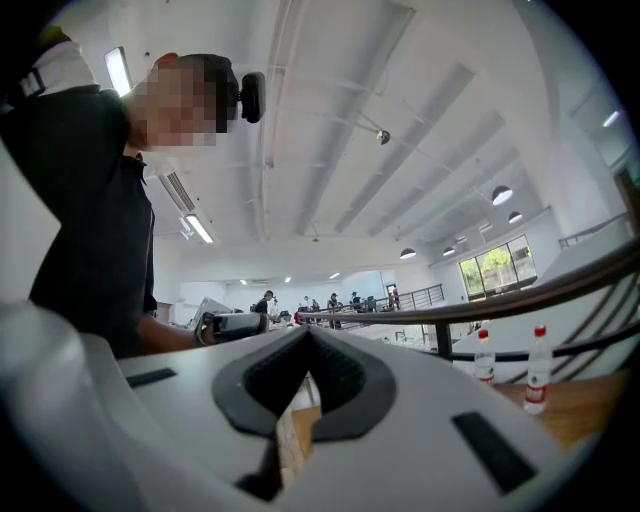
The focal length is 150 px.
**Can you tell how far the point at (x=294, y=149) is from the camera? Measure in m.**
I'd say 2.322m.

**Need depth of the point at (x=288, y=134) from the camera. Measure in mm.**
Estimated at 2026mm.

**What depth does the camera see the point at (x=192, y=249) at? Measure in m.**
4.101m.

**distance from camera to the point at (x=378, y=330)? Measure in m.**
Maybe 5.365m.

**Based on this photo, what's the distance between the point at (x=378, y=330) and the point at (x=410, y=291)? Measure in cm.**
~210.0cm

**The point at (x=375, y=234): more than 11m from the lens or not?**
no

